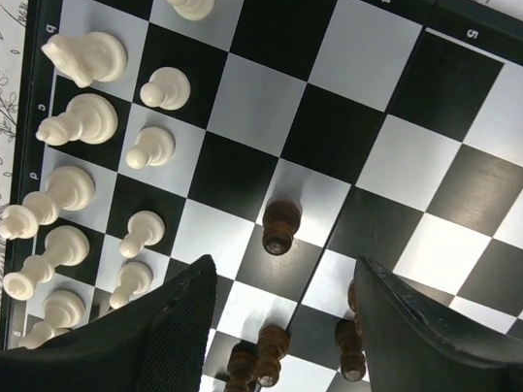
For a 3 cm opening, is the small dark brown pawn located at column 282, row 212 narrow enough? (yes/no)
Yes.
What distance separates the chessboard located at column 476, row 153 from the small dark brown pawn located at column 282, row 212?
Approx. 8.0 cm.
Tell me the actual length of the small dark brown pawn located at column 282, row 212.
Approx. 2.3 cm.
